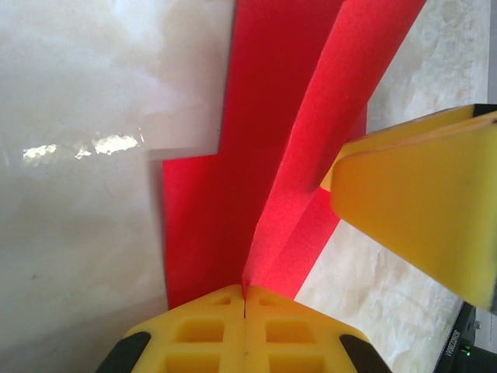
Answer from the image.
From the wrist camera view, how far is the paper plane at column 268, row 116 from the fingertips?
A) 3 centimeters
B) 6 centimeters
B
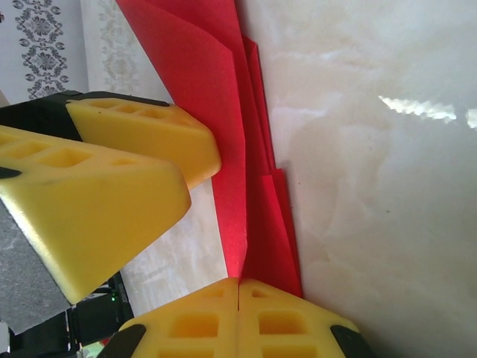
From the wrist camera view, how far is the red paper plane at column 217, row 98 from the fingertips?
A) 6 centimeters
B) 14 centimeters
A
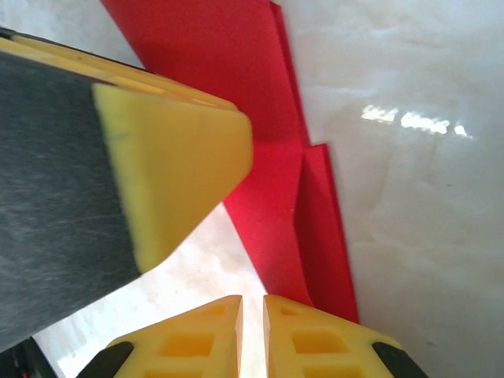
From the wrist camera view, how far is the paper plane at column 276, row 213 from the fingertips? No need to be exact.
3 centimeters.
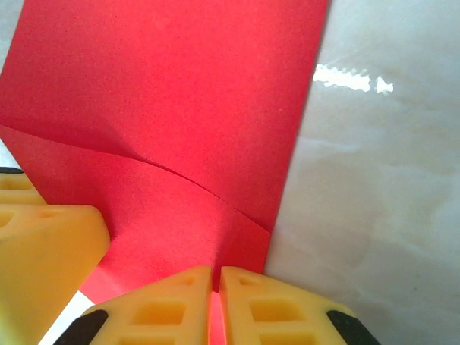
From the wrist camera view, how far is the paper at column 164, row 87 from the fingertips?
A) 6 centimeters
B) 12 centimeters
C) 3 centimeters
A
